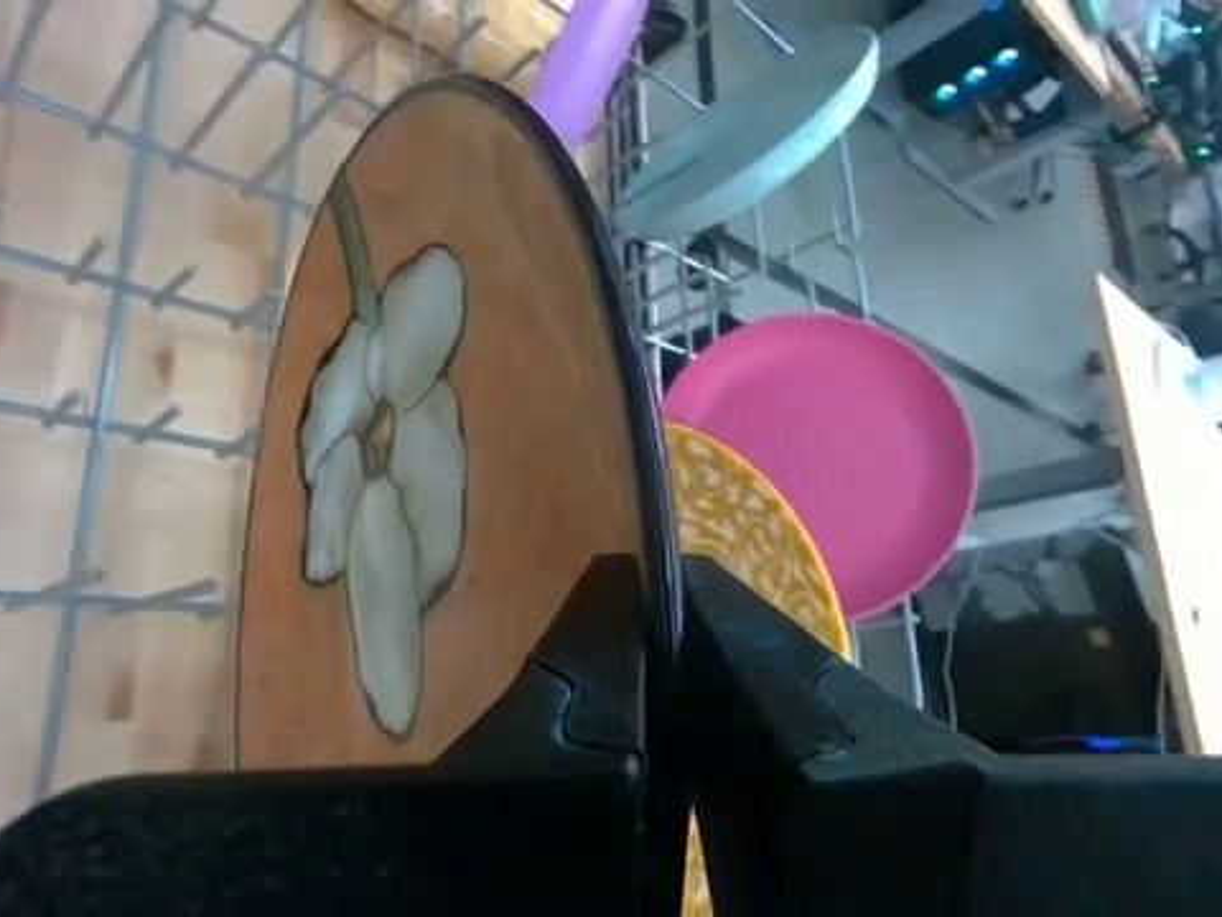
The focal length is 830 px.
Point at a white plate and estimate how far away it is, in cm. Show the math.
Location: (716, 166)
Endpoints: (624, 229), (876, 57)
Size in pixels = sqrt((876 - 624)^2 + (229 - 57)^2) = 305 px
Physical size ≈ 17.2 cm
Distance from the camera = focal length * physical size / size in pixels = 830 * 17.2 / 305 = 46.8 cm
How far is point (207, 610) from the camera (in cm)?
35.8
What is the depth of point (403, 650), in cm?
16.3
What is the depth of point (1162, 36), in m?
2.75
